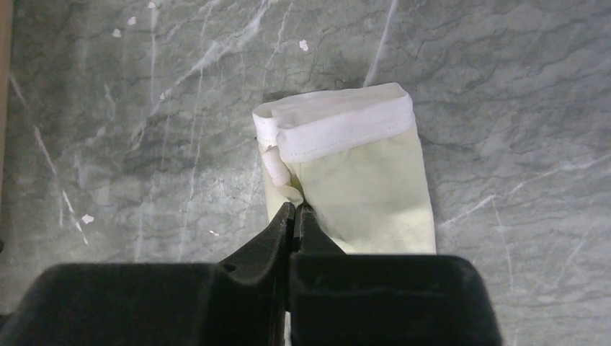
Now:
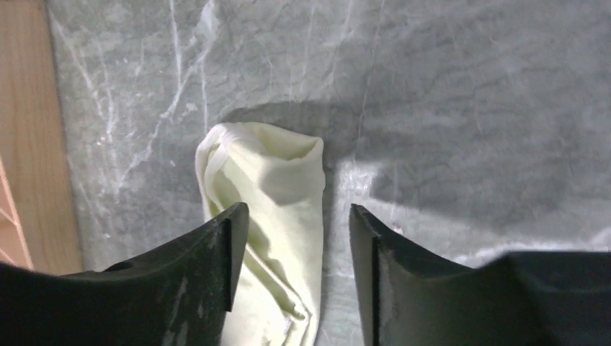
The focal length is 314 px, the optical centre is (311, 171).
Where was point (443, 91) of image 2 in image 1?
out of view
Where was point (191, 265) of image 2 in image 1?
on the gripper
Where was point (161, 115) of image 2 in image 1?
out of view
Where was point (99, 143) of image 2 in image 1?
[118, 32]
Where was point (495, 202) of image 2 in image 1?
out of view
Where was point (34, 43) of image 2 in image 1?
out of view
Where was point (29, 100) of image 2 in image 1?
out of view
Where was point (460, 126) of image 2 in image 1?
out of view
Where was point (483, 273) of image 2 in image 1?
on the gripper
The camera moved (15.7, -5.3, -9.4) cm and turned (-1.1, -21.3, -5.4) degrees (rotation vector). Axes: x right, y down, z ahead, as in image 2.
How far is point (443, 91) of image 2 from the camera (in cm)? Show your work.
In image 1: out of view, so can't triangulate
Estimated depth ≈ 12.4 cm
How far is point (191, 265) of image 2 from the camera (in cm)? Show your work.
In image 1: it moves with the camera, so can't triangulate
Estimated depth ≈ 8.3 cm
